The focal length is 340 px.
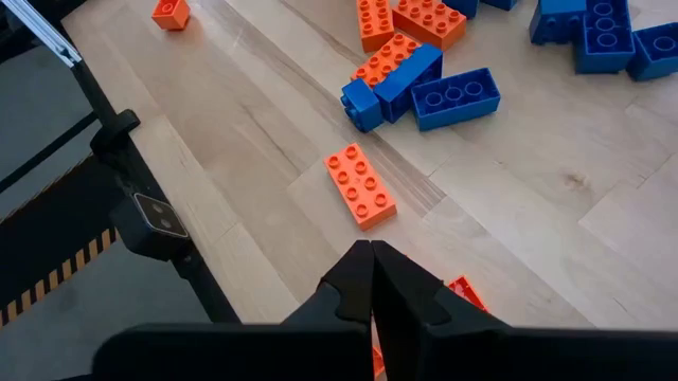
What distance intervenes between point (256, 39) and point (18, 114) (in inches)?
83.41

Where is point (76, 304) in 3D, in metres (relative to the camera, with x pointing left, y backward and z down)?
(0.981, -1.265, 0.417)

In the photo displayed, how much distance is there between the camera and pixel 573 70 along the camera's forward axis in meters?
0.282

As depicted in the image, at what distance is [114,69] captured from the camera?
1.378 feet

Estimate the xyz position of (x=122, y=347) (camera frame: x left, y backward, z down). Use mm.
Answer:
(22, -35, 16)

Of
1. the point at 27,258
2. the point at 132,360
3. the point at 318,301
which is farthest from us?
the point at 27,258

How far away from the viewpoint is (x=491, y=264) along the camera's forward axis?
0.242m

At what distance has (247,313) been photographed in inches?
10.57

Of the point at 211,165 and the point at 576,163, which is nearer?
the point at 576,163

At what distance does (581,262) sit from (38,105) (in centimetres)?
236.3

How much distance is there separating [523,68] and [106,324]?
4.791 ft

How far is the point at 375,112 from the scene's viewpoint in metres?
0.285

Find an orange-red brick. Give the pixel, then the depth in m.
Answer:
(360, 185), 0.265 m

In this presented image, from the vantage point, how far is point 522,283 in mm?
233

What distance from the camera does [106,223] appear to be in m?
1.355

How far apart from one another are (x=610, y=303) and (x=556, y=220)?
0.060 meters

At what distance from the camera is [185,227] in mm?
311

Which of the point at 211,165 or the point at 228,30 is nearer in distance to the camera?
the point at 211,165
